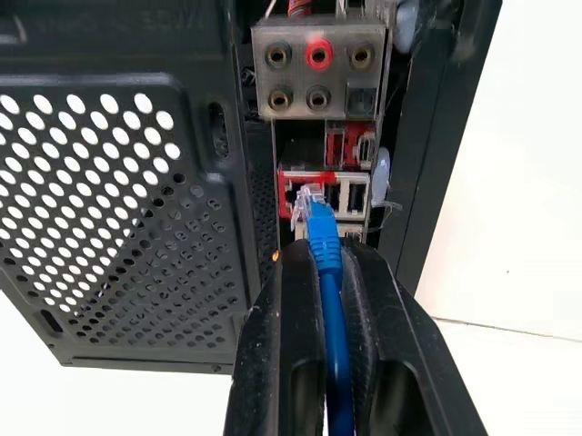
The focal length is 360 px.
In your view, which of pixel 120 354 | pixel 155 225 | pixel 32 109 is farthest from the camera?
pixel 120 354

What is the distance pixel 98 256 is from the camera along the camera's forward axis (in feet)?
0.501

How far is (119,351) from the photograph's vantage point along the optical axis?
0.196 m

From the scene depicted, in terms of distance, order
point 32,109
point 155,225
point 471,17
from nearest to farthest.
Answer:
point 471,17 < point 32,109 < point 155,225

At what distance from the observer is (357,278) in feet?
0.232

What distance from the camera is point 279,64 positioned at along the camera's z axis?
0.103 metres

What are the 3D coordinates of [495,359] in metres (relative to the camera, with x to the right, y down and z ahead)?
(0.122, 0.083, 0.209)

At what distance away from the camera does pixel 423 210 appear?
0.432 feet

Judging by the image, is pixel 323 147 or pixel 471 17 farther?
pixel 323 147

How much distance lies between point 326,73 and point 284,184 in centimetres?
4.1

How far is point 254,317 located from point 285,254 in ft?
0.060

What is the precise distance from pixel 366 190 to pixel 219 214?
0.055 m

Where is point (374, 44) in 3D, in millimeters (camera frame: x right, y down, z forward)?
(25, -49, 100)

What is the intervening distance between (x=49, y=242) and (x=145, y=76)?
0.282 feet

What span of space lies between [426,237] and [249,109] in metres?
0.082

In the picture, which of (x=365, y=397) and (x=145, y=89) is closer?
(x=365, y=397)

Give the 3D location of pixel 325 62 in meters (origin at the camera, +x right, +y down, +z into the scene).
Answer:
(0.011, -0.045, 0.102)

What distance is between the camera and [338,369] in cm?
6.8

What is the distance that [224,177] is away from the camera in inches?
5.00

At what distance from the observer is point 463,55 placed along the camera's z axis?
0.099 metres

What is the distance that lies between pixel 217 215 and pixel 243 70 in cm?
5.4

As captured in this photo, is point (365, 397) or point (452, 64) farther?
point (452, 64)

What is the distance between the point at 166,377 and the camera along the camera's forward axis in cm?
20.4
